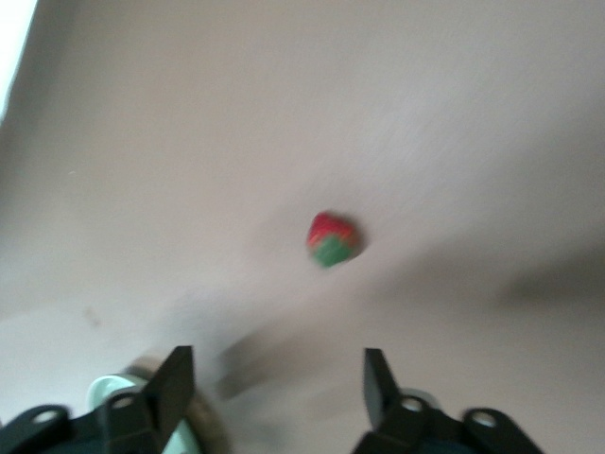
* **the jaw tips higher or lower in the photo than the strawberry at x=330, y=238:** lower
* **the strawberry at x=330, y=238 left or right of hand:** right
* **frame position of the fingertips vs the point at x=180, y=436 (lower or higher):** higher
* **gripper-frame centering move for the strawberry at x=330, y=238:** right: 1.2in and up: 1.6in
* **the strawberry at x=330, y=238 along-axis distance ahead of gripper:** 4.0in
